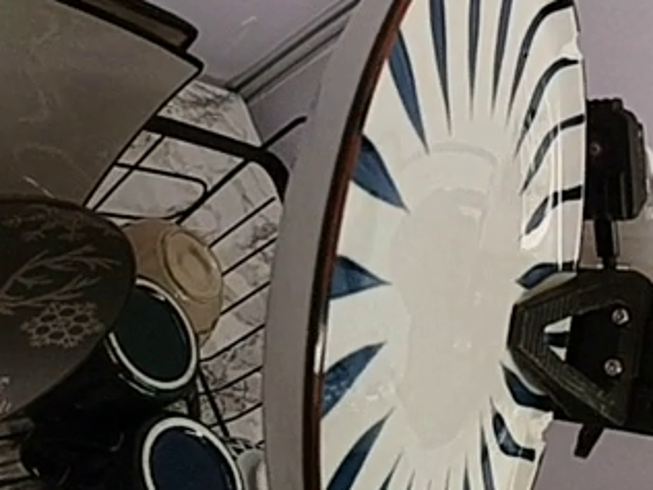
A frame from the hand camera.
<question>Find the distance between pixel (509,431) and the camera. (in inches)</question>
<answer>9.0</answer>
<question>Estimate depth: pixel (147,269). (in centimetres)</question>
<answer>46.0</answer>
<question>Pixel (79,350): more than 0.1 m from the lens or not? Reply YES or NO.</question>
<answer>YES</answer>
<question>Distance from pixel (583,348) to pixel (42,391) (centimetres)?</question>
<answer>28.1</answer>
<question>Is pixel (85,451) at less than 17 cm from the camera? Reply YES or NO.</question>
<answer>NO</answer>
